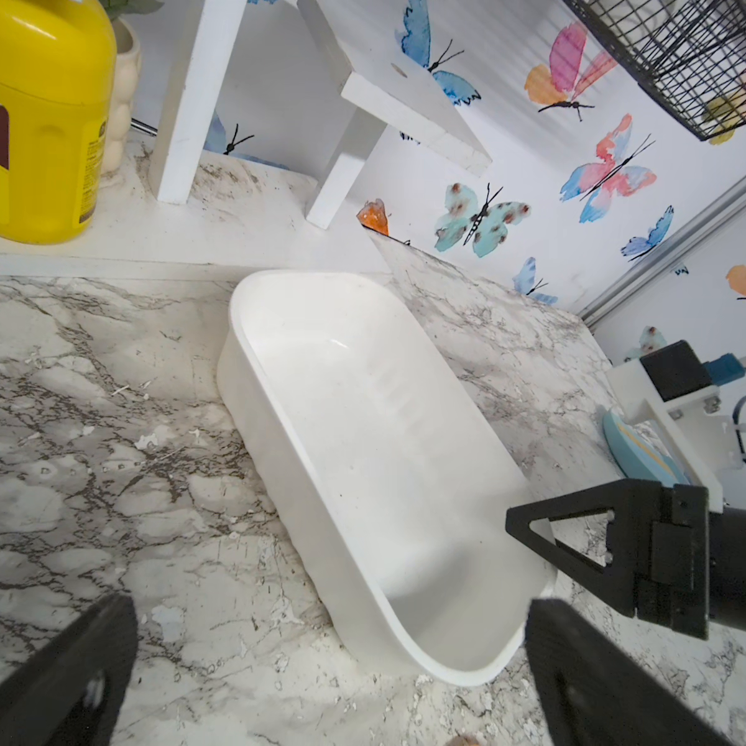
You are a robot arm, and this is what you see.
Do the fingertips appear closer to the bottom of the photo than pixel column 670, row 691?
No.
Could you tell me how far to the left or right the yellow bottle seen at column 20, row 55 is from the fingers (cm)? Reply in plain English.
The lateral shift required before the jaws line up with the yellow bottle seen at column 20, row 55 is 13.0 centimetres to the left.
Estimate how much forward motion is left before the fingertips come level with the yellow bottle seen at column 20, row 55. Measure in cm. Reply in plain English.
Depth-wise, along the approach, the yellow bottle seen at column 20, row 55 lies in front of the fingers by 15.2 centimetres.
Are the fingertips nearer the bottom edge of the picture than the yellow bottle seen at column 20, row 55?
Yes.
